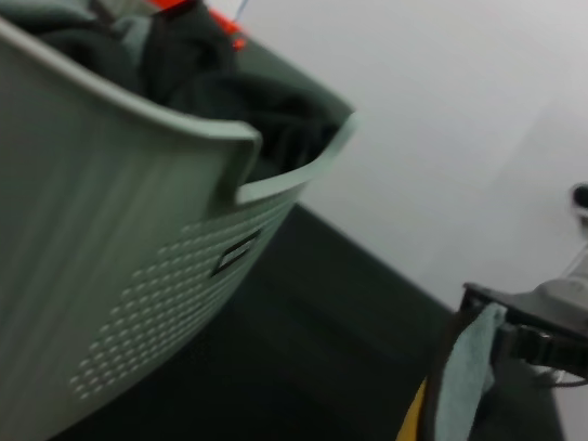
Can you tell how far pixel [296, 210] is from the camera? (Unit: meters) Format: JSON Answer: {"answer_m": 0.833}
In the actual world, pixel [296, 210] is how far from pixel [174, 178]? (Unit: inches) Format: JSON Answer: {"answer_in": 23.5}
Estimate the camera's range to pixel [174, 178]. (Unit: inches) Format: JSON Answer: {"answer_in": 9.3}
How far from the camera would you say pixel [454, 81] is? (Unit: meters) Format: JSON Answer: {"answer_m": 0.807}
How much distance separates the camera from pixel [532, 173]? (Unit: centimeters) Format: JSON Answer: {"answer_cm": 81.5}
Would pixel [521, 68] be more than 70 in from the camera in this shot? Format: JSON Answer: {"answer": false}
